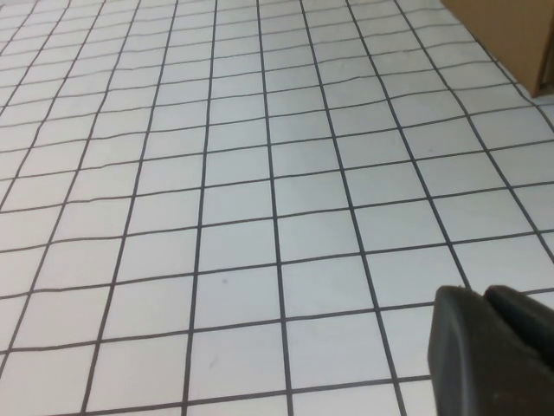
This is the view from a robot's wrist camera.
Figure out whether the spot at (56, 172) or the spot at (280, 66) is nearer the camera.
spot at (56, 172)
Tell me the distance from the viewpoint to the spot at (415, 34). In inches, please. Leave out the unit.
19.5
please estimate depth for the spot at (105, 216)
In inches, please. Leave out the unit.
13.9
How far back from the lens is the spot at (303, 71) in inches? Leave out the unit.
18.5
The spot at (56, 172) to the spot at (415, 34), how far in inches? Leave out the unit.
13.4
So how far away from us is the spot at (394, 106) in this picture in inches? Leave out the unit.
16.2
